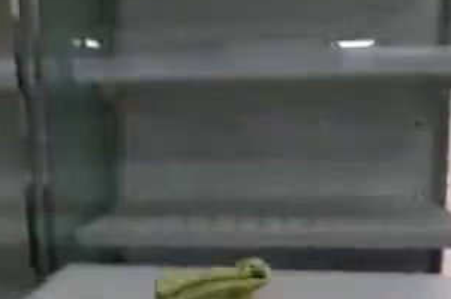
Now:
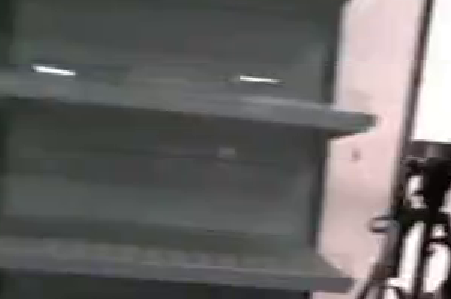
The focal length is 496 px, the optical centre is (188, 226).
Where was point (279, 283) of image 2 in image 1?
[406, 242]
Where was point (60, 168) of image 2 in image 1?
[173, 148]
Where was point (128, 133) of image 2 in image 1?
[236, 107]
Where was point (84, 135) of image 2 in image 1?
[194, 113]
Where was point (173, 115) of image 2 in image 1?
[279, 83]
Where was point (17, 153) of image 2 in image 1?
[132, 138]
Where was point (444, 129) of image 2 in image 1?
out of view
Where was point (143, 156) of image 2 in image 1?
[252, 128]
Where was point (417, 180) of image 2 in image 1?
out of view
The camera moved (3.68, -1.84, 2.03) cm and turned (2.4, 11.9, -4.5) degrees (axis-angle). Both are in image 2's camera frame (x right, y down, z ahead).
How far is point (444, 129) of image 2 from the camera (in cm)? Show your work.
Match in image 1: out of view, so can't triangulate
Depth ≈ 169.9 cm
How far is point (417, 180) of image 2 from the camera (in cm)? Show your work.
Match in image 1: out of view, so can't triangulate
Depth ≈ 129.8 cm
